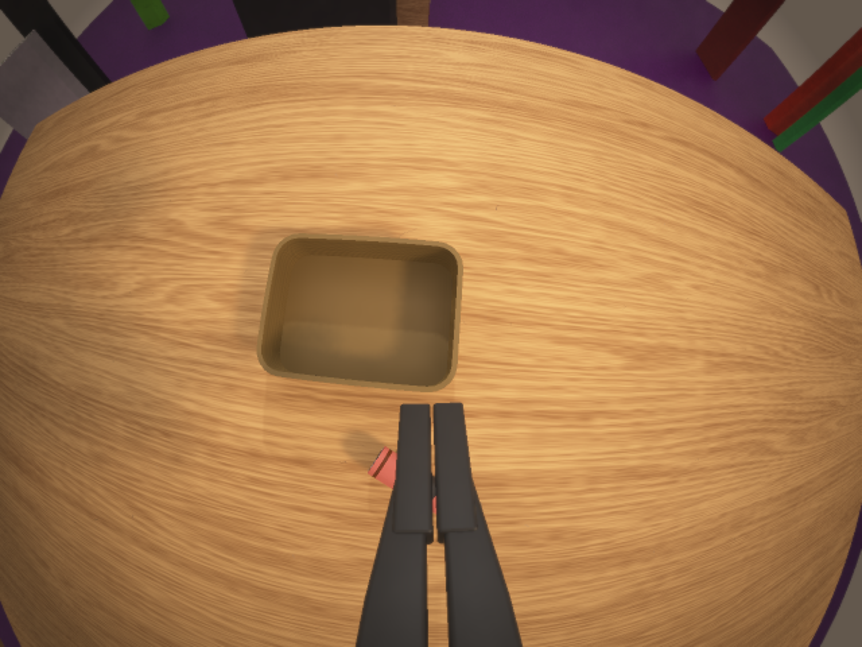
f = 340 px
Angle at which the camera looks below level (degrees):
80
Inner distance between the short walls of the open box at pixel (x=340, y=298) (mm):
77
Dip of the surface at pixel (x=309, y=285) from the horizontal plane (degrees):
0
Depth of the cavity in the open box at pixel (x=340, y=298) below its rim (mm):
20
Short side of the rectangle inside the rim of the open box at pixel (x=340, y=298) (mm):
56
